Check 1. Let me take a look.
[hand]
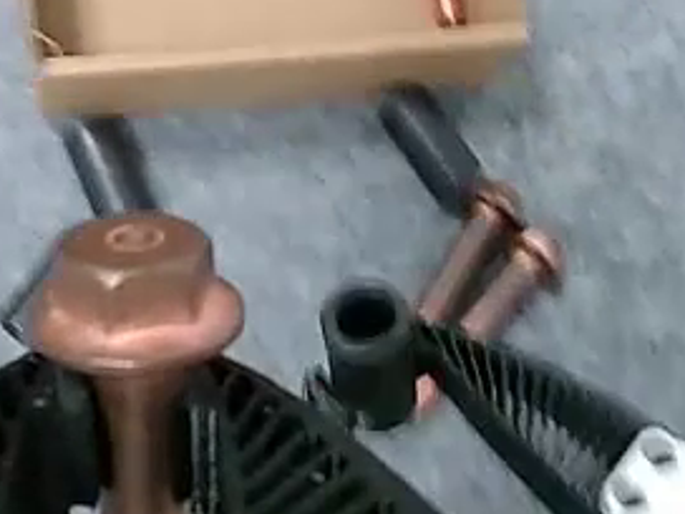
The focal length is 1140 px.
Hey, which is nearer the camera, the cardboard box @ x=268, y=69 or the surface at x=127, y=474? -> surface at x=127, y=474
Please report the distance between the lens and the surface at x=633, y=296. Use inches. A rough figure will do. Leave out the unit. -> 15
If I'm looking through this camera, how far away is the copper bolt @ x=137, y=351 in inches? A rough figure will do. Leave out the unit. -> 5
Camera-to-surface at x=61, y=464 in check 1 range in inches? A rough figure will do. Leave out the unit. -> 5
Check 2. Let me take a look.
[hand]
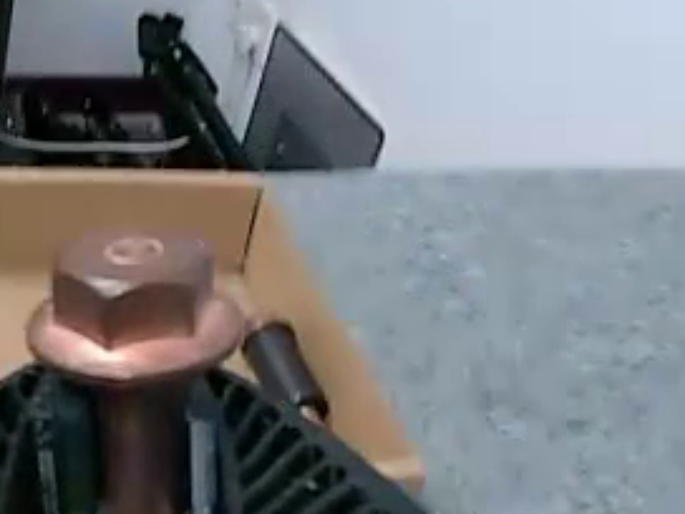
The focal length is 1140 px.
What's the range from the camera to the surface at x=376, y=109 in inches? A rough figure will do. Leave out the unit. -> 51
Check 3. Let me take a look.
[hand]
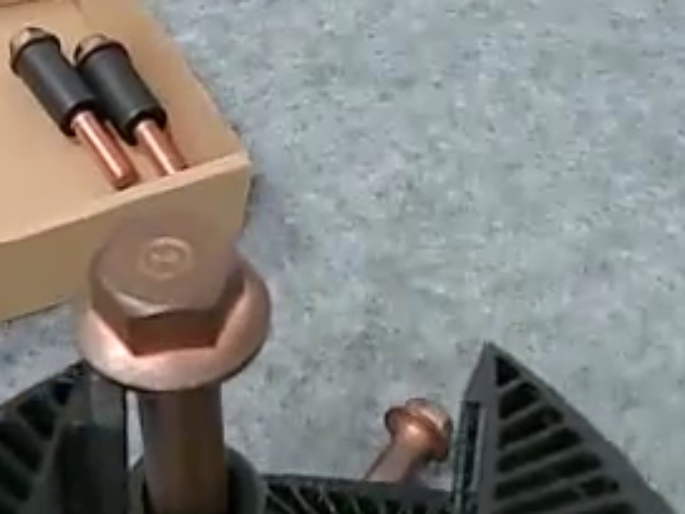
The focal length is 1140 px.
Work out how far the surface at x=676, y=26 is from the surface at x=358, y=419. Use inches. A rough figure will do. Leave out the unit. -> 9
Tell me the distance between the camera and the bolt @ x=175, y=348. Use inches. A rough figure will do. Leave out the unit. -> 5
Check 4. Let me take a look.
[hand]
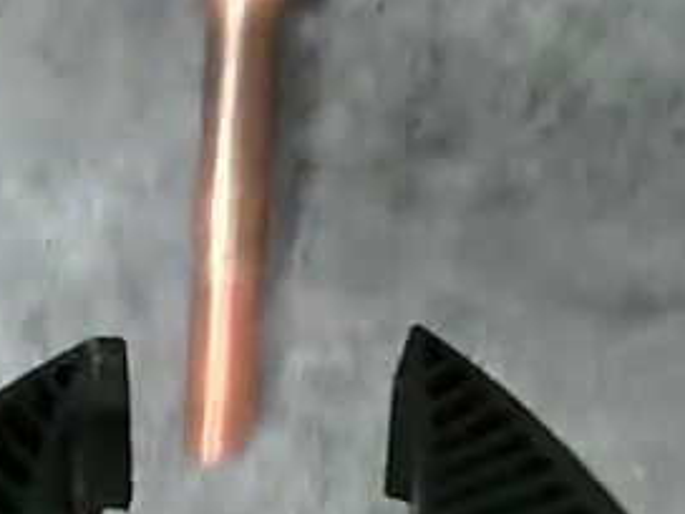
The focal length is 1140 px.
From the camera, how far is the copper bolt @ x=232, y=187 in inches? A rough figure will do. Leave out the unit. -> 6
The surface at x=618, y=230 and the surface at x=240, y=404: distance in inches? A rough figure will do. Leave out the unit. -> 2
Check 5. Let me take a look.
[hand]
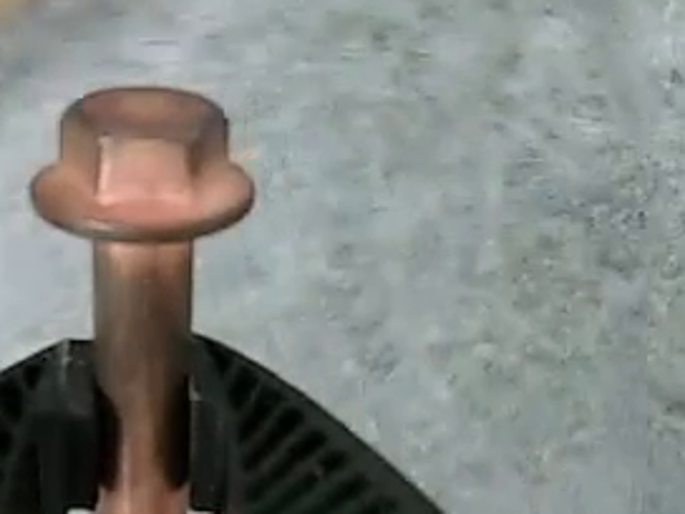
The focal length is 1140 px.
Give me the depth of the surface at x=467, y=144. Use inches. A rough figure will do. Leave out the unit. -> 11
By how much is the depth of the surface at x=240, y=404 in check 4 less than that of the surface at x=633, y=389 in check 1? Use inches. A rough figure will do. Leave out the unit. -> 8
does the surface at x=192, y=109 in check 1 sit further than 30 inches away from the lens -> No
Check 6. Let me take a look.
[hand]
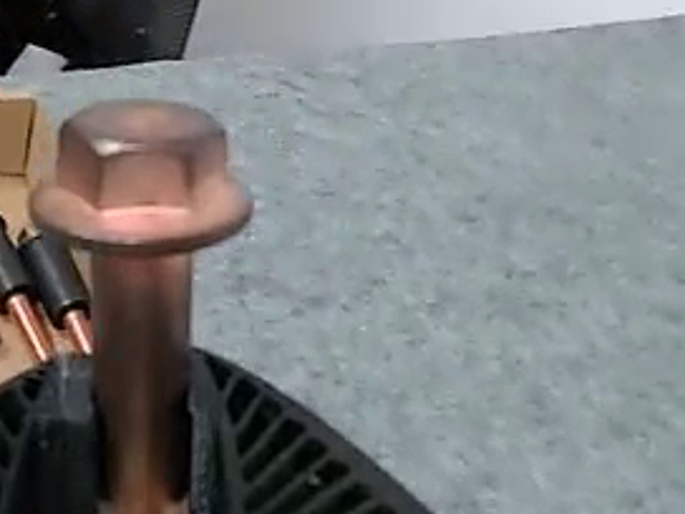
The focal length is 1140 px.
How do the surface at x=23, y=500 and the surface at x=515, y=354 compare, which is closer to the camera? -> surface at x=23, y=500
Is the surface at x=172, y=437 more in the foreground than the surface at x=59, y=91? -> Yes
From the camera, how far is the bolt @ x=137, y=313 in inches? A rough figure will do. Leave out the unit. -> 5
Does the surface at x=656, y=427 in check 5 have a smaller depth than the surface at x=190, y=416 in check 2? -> No
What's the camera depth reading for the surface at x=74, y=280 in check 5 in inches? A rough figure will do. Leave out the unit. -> 10
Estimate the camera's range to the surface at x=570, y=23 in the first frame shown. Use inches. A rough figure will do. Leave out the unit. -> 16
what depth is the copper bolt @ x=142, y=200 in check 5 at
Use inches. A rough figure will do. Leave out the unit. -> 4
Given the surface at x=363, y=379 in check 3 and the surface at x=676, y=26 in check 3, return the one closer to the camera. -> surface at x=363, y=379 in check 3
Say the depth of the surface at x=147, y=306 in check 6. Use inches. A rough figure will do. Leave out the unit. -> 5
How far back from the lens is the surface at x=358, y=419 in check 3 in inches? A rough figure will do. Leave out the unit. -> 14
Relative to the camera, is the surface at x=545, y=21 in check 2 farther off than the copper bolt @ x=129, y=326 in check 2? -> Yes
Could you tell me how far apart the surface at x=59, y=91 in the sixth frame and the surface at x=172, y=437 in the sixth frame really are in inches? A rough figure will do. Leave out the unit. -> 18
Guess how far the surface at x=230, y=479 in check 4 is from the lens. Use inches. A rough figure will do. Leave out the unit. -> 7
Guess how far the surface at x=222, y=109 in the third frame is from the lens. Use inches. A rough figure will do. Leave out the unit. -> 17
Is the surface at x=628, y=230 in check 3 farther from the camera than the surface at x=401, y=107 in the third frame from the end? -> Yes
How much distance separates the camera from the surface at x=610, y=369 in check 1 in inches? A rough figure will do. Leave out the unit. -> 15
